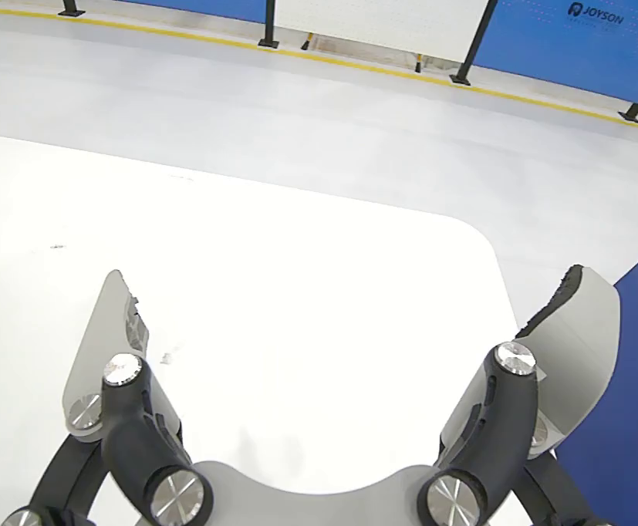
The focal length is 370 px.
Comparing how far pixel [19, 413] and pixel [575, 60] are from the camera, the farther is pixel [575, 60].
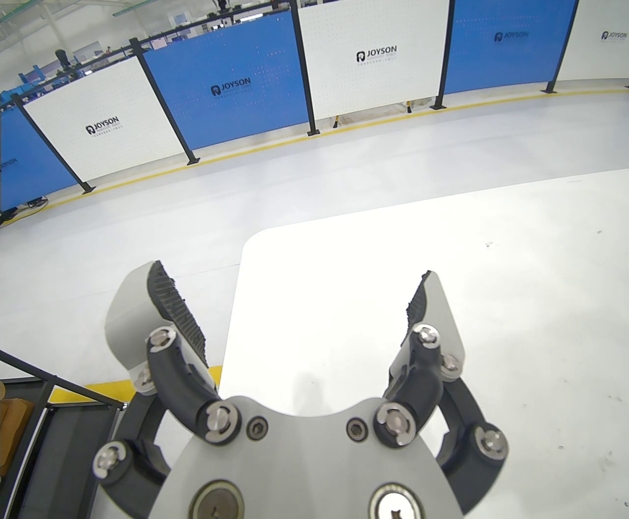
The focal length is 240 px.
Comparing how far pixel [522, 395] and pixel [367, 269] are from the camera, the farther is pixel [367, 269].
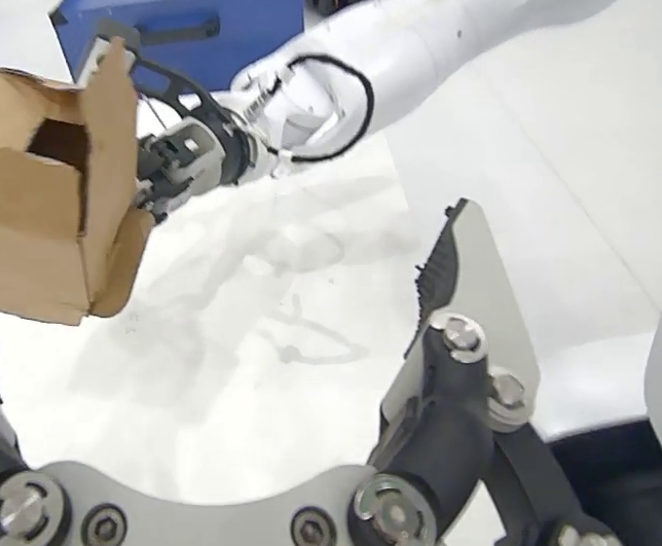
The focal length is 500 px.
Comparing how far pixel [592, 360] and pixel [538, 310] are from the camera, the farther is pixel [538, 310].
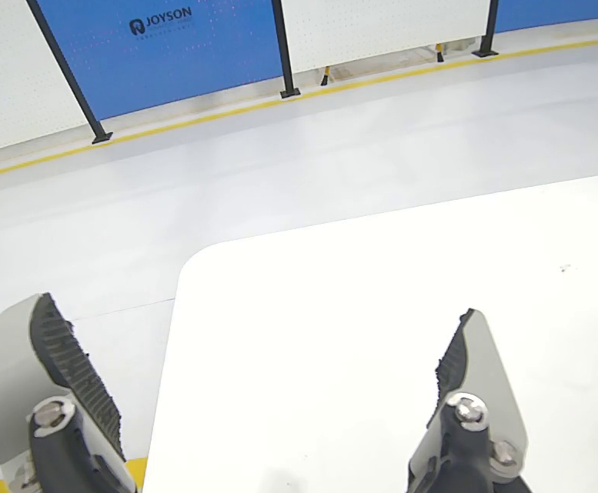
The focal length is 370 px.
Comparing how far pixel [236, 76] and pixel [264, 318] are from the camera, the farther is pixel [236, 76].
